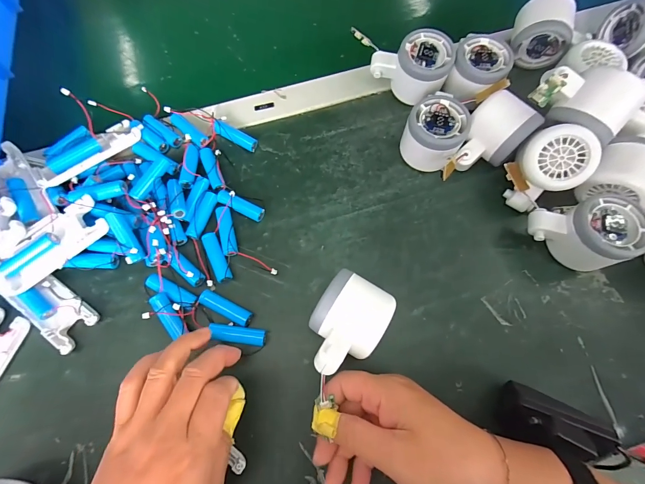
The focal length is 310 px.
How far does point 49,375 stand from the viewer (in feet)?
0.92

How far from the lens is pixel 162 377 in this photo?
0.701 ft

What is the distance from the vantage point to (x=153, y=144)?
0.34 m

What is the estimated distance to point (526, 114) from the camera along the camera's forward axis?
0.30m

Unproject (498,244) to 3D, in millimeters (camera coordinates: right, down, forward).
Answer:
(177, 3, 317)

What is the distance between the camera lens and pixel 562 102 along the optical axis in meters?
0.29

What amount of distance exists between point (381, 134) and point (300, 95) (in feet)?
0.35

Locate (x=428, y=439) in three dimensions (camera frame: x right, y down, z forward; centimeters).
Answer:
(6.8, 12.6, 20.2)

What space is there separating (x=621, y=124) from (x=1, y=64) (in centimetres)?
63.1

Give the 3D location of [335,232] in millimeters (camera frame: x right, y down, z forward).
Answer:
(13, -10, 323)

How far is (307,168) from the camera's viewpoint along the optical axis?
34.8 centimetres

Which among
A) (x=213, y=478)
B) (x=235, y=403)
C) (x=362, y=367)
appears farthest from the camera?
(x=362, y=367)

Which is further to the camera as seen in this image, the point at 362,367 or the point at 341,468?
the point at 362,367

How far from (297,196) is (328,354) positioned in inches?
6.83

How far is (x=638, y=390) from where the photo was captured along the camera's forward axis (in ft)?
0.89

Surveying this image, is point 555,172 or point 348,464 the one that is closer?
point 348,464

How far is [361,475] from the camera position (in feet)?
0.77

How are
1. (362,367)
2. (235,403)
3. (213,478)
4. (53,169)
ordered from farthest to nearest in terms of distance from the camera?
(53,169) > (362,367) > (235,403) > (213,478)

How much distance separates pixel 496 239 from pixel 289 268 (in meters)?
0.21

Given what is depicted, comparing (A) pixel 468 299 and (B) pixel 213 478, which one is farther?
(A) pixel 468 299

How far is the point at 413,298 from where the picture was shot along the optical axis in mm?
298

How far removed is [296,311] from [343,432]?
11.2cm

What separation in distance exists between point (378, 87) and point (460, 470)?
14.78 inches
